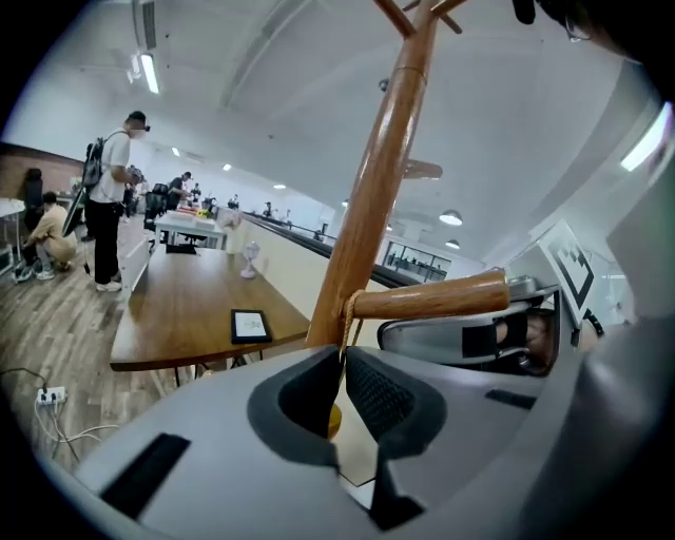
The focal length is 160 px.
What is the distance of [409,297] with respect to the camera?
0.318 ft

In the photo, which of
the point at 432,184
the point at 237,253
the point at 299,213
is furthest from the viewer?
the point at 299,213

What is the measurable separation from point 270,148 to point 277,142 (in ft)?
0.89

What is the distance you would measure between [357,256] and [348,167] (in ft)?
16.41

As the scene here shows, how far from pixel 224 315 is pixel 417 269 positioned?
7.19m

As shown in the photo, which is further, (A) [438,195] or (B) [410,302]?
(A) [438,195]

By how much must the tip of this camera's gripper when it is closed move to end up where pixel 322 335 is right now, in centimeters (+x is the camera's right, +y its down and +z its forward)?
(-2.1, 0.2, 1.3)

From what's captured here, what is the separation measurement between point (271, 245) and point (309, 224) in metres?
5.59

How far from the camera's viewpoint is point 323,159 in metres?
4.18

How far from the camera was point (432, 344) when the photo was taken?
92 mm

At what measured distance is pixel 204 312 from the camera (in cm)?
41.0

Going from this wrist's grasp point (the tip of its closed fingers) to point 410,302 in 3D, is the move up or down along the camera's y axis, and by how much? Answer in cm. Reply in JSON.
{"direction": "up", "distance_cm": 3.1}

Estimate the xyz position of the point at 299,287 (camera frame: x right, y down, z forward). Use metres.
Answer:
(-0.165, 0.081, 0.648)

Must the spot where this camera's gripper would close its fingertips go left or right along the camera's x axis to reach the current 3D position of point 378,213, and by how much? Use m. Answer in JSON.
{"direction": "right", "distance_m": 0.022}

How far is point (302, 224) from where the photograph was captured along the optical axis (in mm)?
6001

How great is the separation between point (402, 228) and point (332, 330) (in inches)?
281.87

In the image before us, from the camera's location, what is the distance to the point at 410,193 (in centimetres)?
437.7

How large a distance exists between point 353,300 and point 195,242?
12.417ft

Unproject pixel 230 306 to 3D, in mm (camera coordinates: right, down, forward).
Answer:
(-386, 138, 497)

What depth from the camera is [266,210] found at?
513.5cm

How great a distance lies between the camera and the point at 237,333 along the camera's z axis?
0.38 meters

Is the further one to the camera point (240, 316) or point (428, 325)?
point (240, 316)

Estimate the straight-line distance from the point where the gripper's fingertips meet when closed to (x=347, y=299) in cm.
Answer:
3.1

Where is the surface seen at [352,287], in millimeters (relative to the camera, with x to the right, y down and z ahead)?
(11, 15, 121)

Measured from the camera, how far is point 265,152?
3.60 m

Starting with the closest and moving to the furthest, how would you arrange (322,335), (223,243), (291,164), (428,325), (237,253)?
(428,325) → (322,335) → (237,253) → (223,243) → (291,164)
